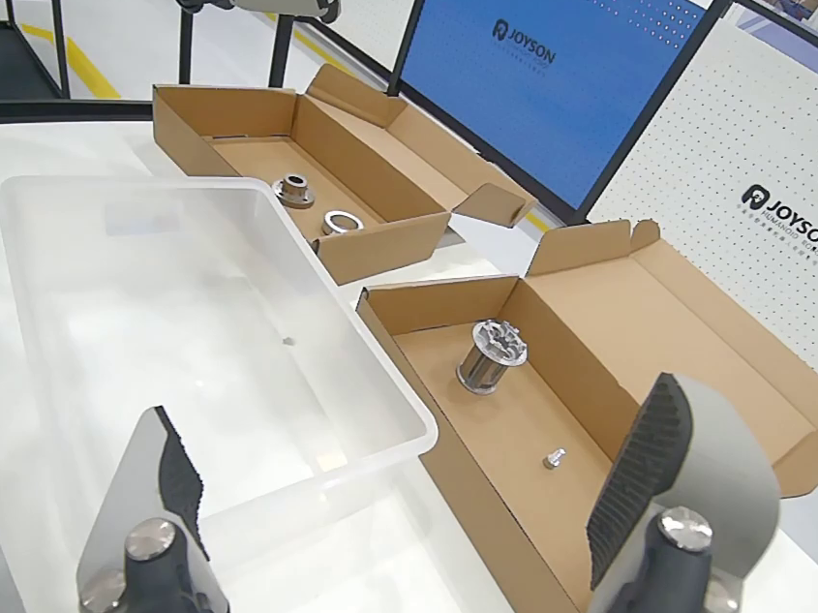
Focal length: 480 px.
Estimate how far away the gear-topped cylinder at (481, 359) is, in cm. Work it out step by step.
True size ≈ 7.4 cm
Edge pixels: (459, 381), (515, 328)
Apparent size = √((515 − 459)² + (381 − 328)²) = 77 px
Distance = focal length × true size / apparent size = 480 × 7.4 / 77 = 46.1 cm
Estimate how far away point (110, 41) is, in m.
2.061
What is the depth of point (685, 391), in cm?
9.1
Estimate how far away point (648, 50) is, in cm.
182.2
